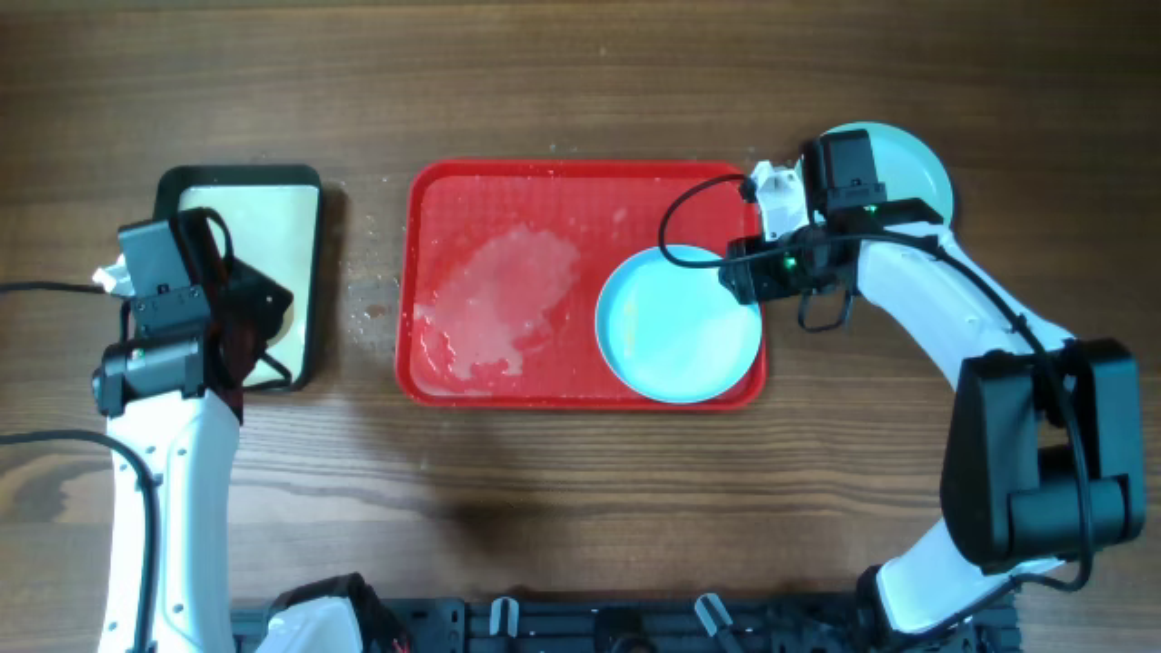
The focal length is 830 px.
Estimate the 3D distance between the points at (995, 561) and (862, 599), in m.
0.258
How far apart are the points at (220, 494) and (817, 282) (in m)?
0.533
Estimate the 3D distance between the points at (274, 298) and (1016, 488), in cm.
56.3
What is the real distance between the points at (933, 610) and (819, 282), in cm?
29.8
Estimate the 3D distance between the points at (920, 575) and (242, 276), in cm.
58.3
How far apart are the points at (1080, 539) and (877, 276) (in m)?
0.227
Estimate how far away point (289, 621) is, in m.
0.640
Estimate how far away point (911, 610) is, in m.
0.640
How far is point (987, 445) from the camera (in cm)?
45.5
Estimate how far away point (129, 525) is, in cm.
45.1
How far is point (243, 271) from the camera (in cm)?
68.5
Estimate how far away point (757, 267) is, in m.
0.806
